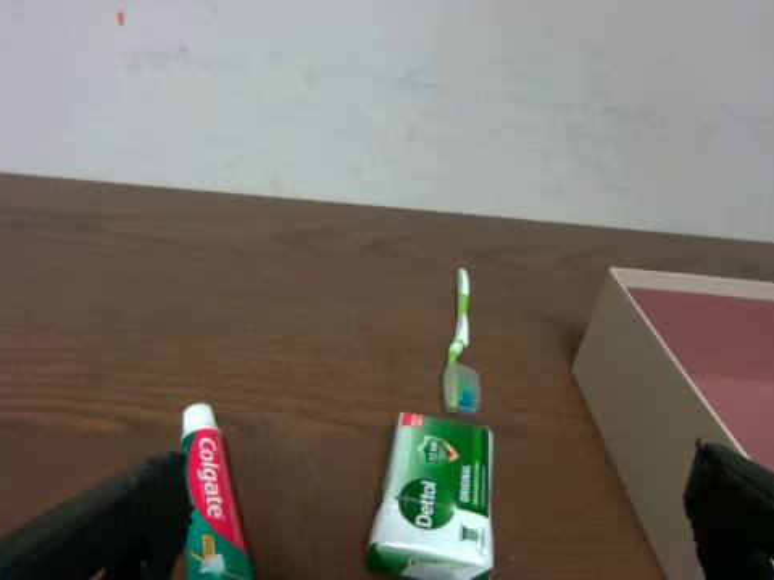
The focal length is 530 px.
In the camera's view, which way, left or right, should the toothpaste tube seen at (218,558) be pushed to move it away from the gripper?
(A) right (B) left
B
Which way would a fan aimed from the soap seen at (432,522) at the toothpaste tube push the air, right or left as seen by the camera?
(A) left (B) right
A
